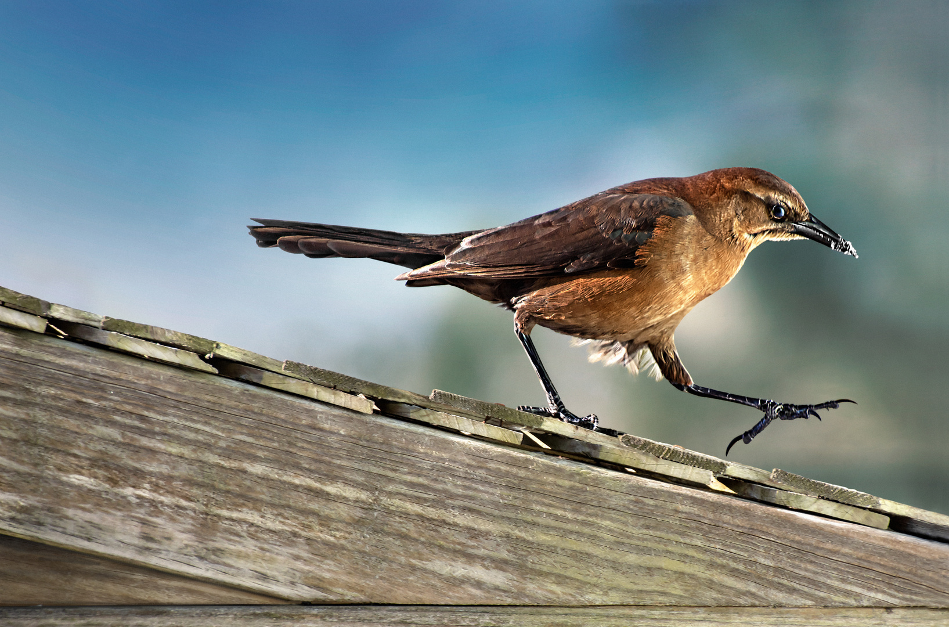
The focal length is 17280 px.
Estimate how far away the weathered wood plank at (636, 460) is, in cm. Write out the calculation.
Opposite edges: (542, 439), (726, 486)
Real size ~ 8.8 cm
Size in pixels = sqrt((726 - 542)**2 + (486 - 439)**2) = 190 px
Distance from the camera = focal length * real size / size in pixels = 17280 * 8.8 / 190 = 800.3 cm
